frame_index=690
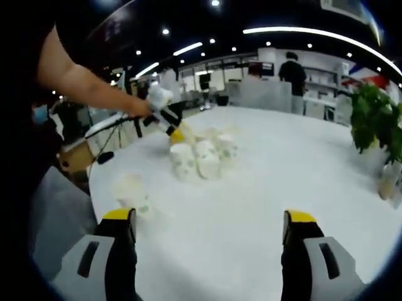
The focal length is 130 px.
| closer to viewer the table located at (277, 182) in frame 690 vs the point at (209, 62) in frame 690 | the table located at (277, 182) in frame 690 |
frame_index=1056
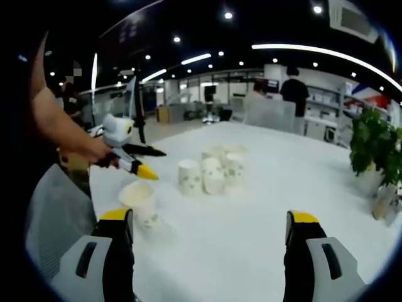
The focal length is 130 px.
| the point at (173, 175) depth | 42.9 cm |
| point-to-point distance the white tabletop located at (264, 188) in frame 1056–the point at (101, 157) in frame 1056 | 44.3 cm |
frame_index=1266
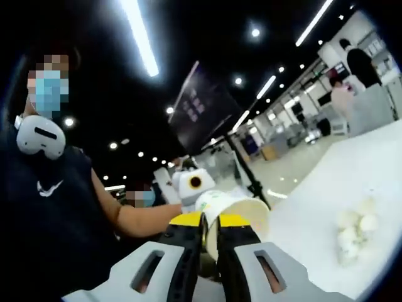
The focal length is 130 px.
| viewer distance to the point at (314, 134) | 356.0 cm |
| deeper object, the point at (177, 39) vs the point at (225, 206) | the point at (177, 39) |
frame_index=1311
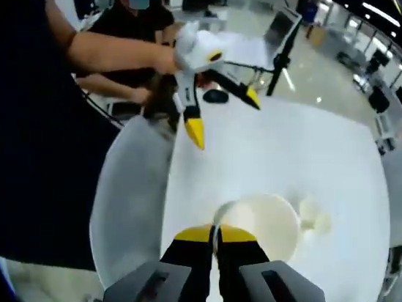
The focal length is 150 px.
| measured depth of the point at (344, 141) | 50.9 cm |
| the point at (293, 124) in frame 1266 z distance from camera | 462.6 cm |
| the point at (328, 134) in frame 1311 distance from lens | 52.2 cm |
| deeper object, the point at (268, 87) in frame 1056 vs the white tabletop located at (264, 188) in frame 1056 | the point at (268, 87) in frame 1056 |
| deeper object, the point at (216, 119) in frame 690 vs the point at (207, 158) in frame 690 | the point at (216, 119) in frame 690 |
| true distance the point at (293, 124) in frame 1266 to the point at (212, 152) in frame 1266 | 401.7 cm |
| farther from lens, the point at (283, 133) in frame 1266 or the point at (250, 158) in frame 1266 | the point at (250, 158) in frame 1266 |
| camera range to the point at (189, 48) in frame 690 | 339.9 cm |
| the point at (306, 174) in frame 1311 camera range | 43.9 cm |
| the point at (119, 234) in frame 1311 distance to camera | 30.2 cm |
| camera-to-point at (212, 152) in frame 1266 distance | 661.7 cm |
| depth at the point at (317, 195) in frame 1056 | 28.2 cm |
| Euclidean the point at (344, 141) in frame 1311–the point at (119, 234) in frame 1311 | 95.5 cm |
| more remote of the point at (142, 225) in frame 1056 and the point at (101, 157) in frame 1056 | the point at (101, 157) in frame 1056 |
